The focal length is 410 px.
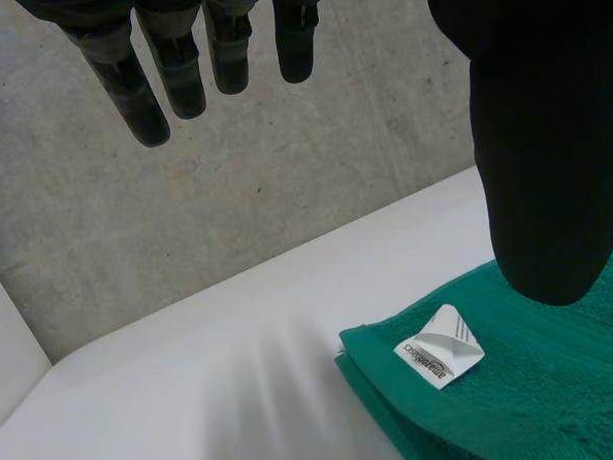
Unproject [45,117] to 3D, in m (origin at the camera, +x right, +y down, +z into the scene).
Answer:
(-0.333, -0.144, 0.517)

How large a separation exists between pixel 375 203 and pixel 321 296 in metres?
0.26

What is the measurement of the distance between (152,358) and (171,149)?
28.0cm

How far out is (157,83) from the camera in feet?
1.76

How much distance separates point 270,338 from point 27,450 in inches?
8.82

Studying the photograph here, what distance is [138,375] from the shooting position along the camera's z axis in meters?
0.40

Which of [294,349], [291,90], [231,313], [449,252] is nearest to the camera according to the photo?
[294,349]

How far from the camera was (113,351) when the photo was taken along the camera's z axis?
493 millimetres

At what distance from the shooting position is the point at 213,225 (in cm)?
58.1

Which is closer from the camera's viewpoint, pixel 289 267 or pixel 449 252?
pixel 449 252

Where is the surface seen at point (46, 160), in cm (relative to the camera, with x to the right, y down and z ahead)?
(-33.6, -9.0, 52.4)

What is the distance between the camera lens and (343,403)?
0.24m

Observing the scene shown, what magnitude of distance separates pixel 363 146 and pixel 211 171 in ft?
0.75

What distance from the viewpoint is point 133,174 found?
549 millimetres

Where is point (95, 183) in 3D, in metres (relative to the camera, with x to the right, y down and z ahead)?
(-0.282, -0.063, 0.540)

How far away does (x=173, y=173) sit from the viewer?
56.0cm

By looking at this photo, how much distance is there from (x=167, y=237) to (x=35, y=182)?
17.9 centimetres

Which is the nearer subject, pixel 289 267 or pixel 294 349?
pixel 294 349

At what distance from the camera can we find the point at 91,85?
0.52m

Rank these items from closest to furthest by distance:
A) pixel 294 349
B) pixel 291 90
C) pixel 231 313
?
pixel 294 349 → pixel 231 313 → pixel 291 90

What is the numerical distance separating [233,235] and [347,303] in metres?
0.27

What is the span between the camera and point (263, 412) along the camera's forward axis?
26.4 centimetres
